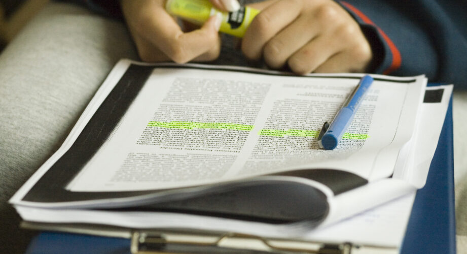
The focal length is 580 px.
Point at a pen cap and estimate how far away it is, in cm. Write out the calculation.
Pixel: (337, 128)
Endpoints: (325, 149), (349, 108)
Size in the image = √((349 − 325)² + (149 − 108)²) = 48 px
Physical size ≈ 3.0 cm
Depth = focal length × physical size ÷ size in the image = 580 × 3.0 ÷ 48 = 36.2 cm
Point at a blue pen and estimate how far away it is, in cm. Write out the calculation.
Pixel: (344, 116)
Endpoints: (322, 148), (370, 76)
Size in the image = √((370 − 322)² + (148 − 76)²) = 87 px
Physical size ≈ 5.7 cm
Depth = focal length × physical size ÷ size in the image = 580 × 5.7 ÷ 87 = 38.0 cm
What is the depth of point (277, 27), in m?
0.46
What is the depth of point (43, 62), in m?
0.46
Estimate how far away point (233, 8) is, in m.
0.45
